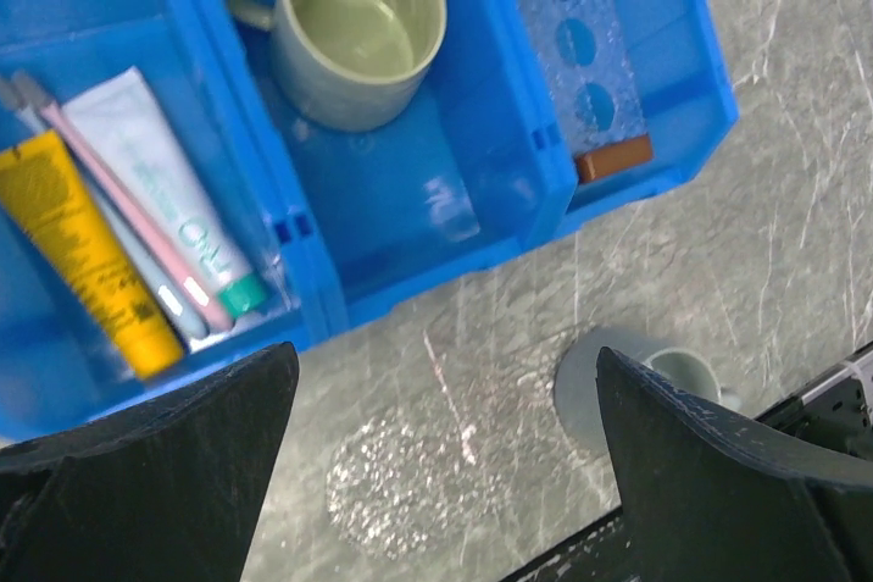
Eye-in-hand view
**fingertips to the yellow tube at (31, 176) under 23 centimetres?**
no

**Gripper needs to go left or right to reach the toothbrush at (38, 98)?**
left

**Need the left-right offset of the toothpaste at (116, 116) wrt the fingertips. (in centimeters)**
left by 20.5

